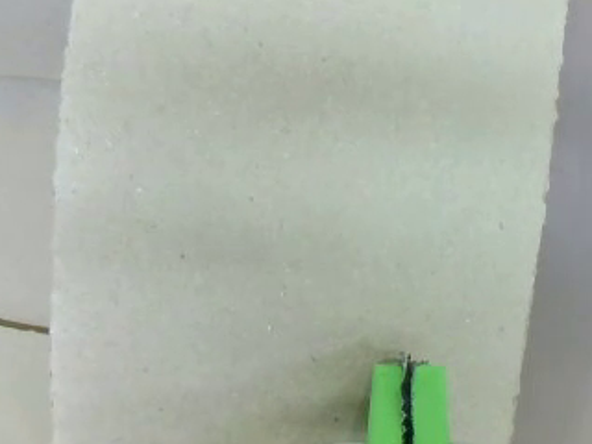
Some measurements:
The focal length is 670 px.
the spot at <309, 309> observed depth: 13.3 centimetres.
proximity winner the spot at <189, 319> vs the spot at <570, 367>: The spot at <189, 319>.
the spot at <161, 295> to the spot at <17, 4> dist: 16.1 centimetres.
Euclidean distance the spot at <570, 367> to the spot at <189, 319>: 15.7 centimetres.
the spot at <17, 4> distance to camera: 23.4 centimetres.
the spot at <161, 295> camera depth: 13.4 centimetres.
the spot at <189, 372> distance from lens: 13.5 centimetres.
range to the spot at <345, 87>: 12.6 centimetres.
